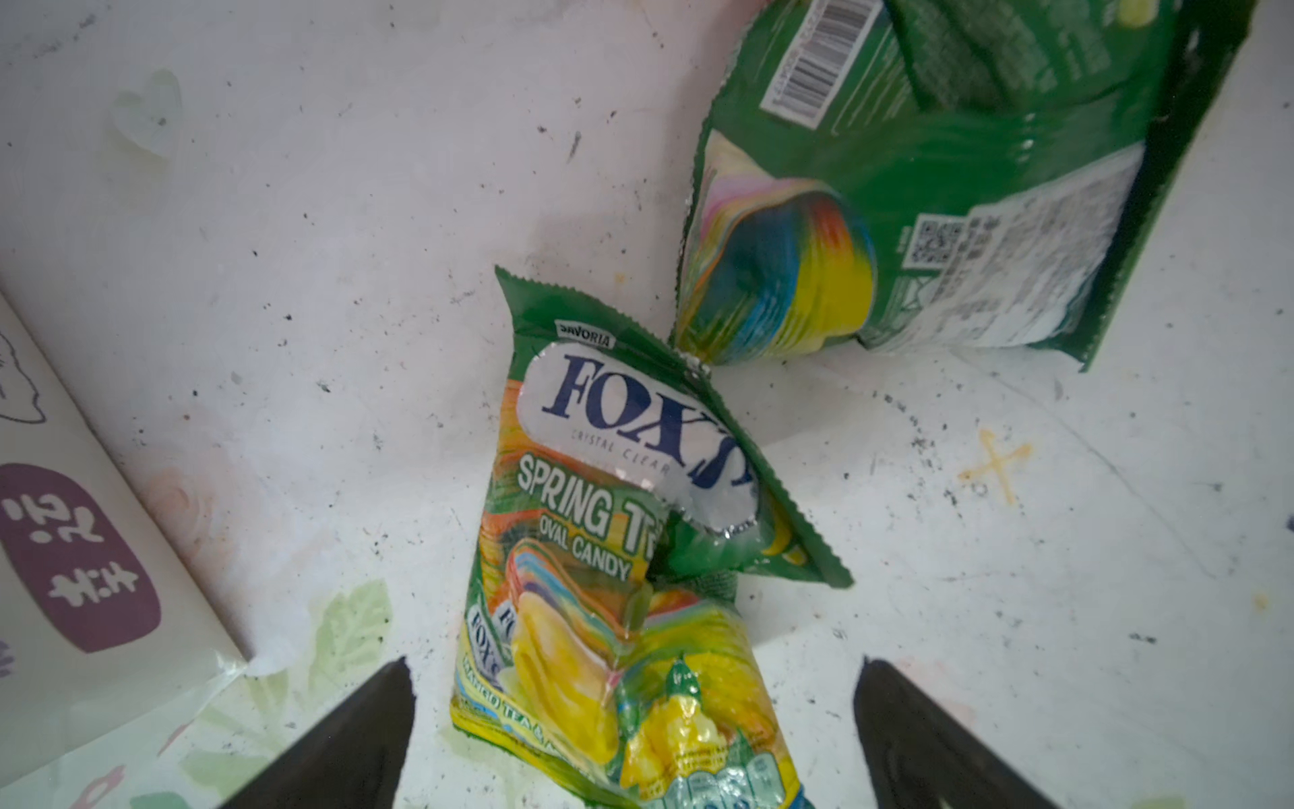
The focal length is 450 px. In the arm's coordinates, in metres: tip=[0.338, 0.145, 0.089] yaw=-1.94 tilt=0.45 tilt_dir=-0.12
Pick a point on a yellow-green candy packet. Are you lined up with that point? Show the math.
Yellow-green candy packet: at (595, 560)
Spot straight below the gripper: (642, 621)
Error right in the picture ≈ -0.013 m
Error up in the picture ≈ 0.016 m
Picture right, in the arm's axes = (cos(yaw), sin(yaw)) = (cos(-1.94), sin(-1.94)) = (-0.361, -0.933)
Picture up, in the arm's axes = (-sin(yaw), cos(yaw)) = (0.933, -0.361)
Move = error right * picture right + error up * picture up = -0.013 * (-0.361, -0.933) + 0.016 * (0.933, -0.361) = (0.020, 0.006) m
New position = tip + move = (0.338, 0.145) + (0.020, 0.006) = (0.358, 0.151) m
Distance to move = sqrt(0.020^2 + 0.006^2) = 0.021 m
Lined up (within 0.02 m)? 0.021 >= 0.02, so no
